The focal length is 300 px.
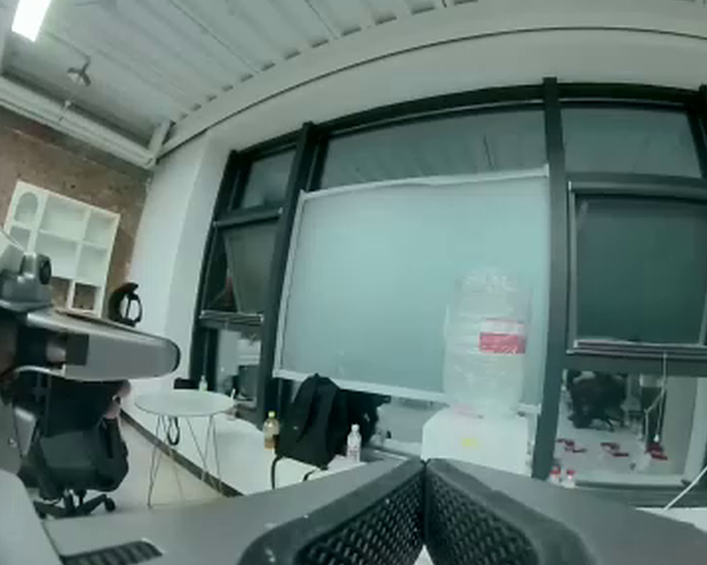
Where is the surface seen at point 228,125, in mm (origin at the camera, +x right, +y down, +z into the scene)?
(-1102, -1330, 2450)

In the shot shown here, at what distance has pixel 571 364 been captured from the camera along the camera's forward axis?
1018 millimetres

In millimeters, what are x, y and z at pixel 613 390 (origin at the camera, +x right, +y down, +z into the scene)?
(1178, 486, 988)

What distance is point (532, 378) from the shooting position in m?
1.151

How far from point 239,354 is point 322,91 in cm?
197.2

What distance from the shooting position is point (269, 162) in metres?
2.643

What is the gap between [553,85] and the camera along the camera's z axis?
129.3 cm

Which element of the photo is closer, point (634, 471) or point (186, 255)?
point (634, 471)

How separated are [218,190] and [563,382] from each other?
9.892 ft

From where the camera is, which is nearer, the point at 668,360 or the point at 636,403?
the point at 668,360

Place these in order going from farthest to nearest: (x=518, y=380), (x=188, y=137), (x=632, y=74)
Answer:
(x=188, y=137) > (x=632, y=74) > (x=518, y=380)

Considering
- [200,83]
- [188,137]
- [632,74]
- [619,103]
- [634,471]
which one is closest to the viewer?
[634,471]

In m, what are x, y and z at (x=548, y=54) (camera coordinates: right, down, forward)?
(0.937, -1.252, 1.173)

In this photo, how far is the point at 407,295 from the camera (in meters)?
1.593

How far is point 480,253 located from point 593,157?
0.839m

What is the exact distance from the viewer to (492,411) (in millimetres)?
736

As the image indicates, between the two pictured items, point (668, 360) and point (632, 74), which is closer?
point (668, 360)

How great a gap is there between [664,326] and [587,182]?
2.587ft

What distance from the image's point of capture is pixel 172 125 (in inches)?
115.57

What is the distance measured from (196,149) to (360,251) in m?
2.027

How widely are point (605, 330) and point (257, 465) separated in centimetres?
189.6

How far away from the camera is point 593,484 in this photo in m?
0.925

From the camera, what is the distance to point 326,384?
159.5cm
